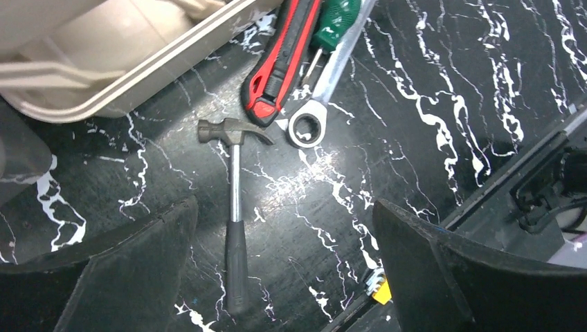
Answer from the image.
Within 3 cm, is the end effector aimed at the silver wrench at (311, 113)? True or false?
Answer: False
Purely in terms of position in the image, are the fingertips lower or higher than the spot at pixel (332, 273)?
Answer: The fingertips are higher in the image.
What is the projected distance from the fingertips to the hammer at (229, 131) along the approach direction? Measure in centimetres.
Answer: Something like 9.9 cm.
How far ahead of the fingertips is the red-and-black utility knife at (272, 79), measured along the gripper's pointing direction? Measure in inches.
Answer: The red-and-black utility knife at (272, 79) is 5.4 in ahead.
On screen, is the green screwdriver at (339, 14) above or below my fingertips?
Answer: In the shot, the green screwdriver at (339, 14) is above the fingertips.
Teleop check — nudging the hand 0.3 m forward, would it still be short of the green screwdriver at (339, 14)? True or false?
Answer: False
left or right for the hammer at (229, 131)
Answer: Pretty sure it's left.
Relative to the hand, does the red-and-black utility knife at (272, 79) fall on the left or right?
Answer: Left!
